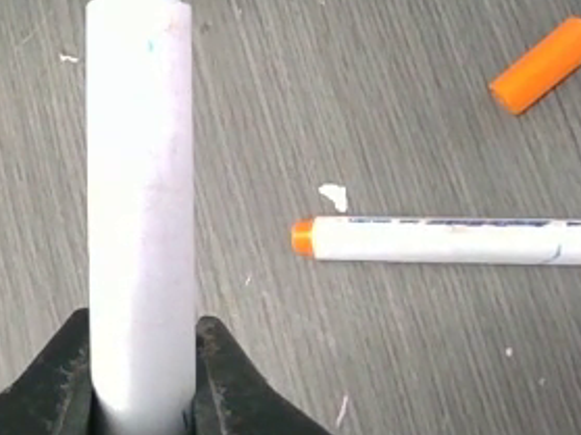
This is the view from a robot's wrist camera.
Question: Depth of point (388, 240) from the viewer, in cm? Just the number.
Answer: 27.1

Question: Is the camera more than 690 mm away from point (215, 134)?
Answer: no

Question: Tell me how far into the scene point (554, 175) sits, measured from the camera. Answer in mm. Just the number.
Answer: 272

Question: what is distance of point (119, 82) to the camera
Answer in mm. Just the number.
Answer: 101

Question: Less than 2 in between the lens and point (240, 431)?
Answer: no

